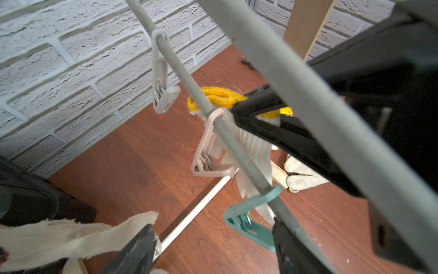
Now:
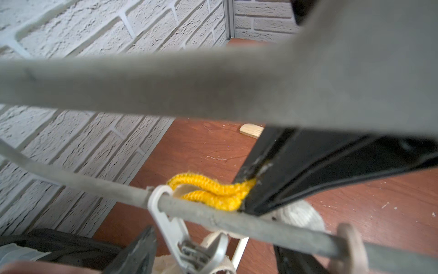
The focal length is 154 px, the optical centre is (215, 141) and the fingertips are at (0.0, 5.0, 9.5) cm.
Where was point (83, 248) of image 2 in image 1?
[24, 185]
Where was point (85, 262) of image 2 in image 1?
[15, 198]
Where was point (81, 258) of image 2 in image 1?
[14, 192]
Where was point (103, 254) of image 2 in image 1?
[41, 196]
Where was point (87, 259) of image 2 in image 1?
[19, 196]
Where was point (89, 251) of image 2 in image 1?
[28, 189]
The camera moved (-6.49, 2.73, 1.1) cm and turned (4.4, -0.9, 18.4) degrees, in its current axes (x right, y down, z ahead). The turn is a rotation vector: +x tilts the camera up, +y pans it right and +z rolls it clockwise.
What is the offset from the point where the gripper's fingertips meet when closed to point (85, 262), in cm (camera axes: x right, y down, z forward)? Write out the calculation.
Match in image 1: (15, 198)
Lens distortion: small
Corrected for the turn = (15, 198) rotated by (-4.4, 0.9, -18.4) degrees = (43, 273)
Disparity in x = 43 - 85 = -42 px
Pixels from centre = 43 - 215 = -172 px
Depth = (focal length × move right - pixels from centre × move ahead) / disparity = (154 × (-6.49) - (-172) × 1.1) / (-42) = (-999.46 - (-189.2)) / (-42) = -810.26 / (-42) = 19.3 cm
Right of the camera ≈ -16.4 cm
Down from the camera ≈ 14.3 cm
From the fingertips = (right, down, depth) - fingertips = (-16.4, 14.3, 19.3) - (0.0, 5.0, 9.5) = (-16.4, 9.3, 9.8) cm
Between the fingers? no
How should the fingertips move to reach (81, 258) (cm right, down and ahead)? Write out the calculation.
Match in image 1: (14, 192)
Lens distortion: small
Corrected for the turn = (14, 192) rotated by (-4.4, 0.9, -18.4) degrees = (40, 267)
Disparity in x = 40 - 81 = -41 px
Pixels from centre = 40 - 215 = -175 px
Depth = (focal length × move right - pixels from centre × move ahead) / disparity = (154 × (-6.49) - (-175) × 1.1) / (-41) = (-999.46 - (-192.5)) / (-41) = -806.96 / (-41) = 19.7 cm
Right of the camera ≈ -17.3 cm
Down from the camera ≈ 14.0 cm
From the fingertips = (right, down, depth) - fingertips = (-17.3, 14.0, 19.7) - (0.0, 5.0, 9.5) = (-17.3, 9.0, 10.2) cm
Between the fingers? no
